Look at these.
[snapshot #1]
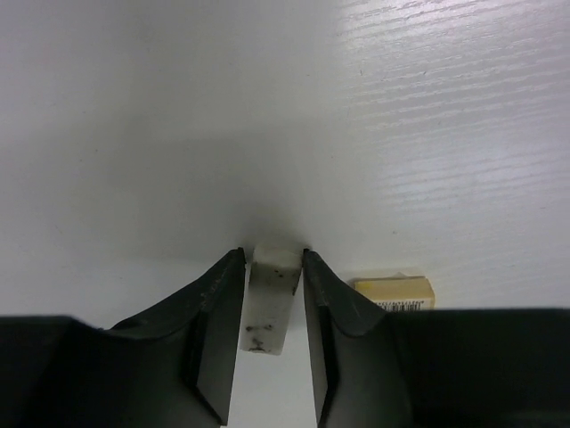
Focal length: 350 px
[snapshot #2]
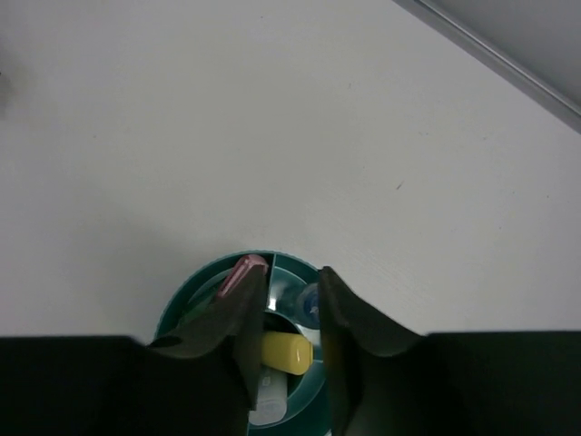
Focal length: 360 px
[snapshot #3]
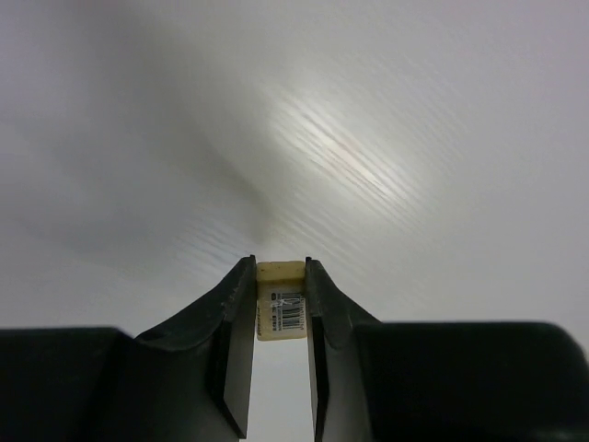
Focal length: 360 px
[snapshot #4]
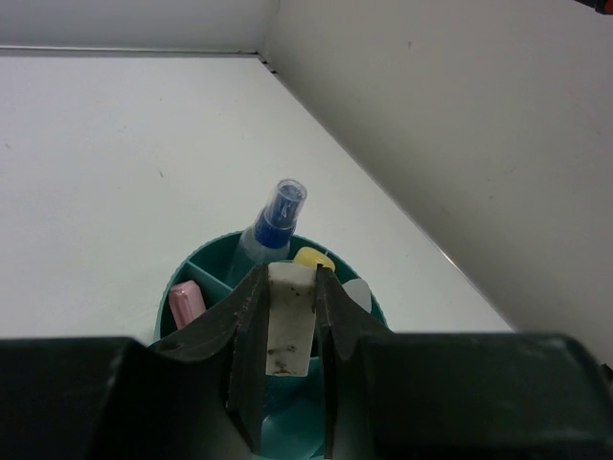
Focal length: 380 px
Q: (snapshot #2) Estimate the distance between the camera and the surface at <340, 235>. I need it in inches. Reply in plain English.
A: 15.0 inches.
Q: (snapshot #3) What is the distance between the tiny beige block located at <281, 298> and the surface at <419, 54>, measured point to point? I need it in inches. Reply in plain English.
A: 5.1 inches or so.
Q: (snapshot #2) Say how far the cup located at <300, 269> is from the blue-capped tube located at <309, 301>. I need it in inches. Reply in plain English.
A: Estimated: 1.7 inches.
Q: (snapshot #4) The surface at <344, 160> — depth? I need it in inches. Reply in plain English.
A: I'd say 21.3 inches.
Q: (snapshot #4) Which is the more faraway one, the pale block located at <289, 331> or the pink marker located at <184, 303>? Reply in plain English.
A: The pink marker.
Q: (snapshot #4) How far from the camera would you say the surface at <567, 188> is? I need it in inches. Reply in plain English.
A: Somewhere near 17.0 inches.
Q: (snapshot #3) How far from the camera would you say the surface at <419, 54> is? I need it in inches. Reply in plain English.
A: About 6.6 inches from the camera.
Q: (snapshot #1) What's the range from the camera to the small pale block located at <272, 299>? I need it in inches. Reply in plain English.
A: The small pale block located at <272, 299> sits about 5.9 inches away.
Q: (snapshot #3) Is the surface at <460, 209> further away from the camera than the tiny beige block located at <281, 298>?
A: Yes.
